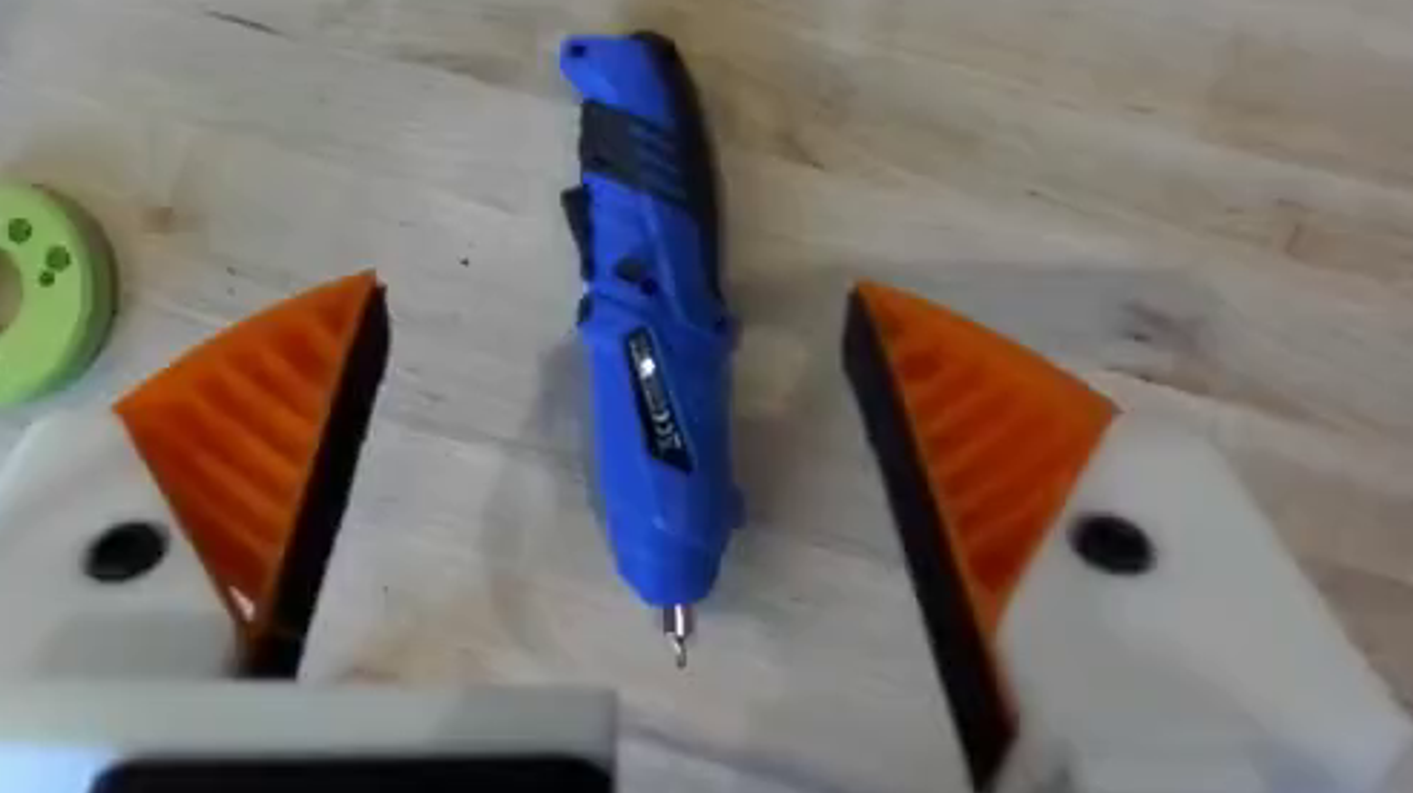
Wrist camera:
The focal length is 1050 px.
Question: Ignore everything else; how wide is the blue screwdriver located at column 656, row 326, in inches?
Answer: 2 in.

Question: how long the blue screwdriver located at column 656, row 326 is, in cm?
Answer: 21 cm.

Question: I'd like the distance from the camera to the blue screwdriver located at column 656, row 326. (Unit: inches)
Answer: 14 in.

